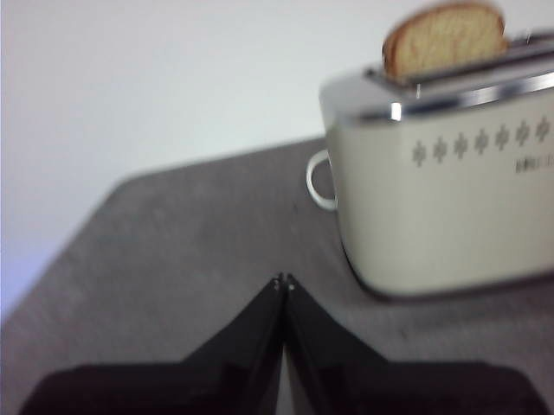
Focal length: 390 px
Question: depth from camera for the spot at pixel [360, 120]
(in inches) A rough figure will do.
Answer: 10

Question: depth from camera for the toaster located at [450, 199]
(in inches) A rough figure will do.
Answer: 11

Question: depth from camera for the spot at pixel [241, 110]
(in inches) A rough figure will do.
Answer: 30

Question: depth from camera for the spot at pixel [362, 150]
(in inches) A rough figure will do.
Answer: 11

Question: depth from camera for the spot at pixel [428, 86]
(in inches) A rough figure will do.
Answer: 11

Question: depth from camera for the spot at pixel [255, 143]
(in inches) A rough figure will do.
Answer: 31

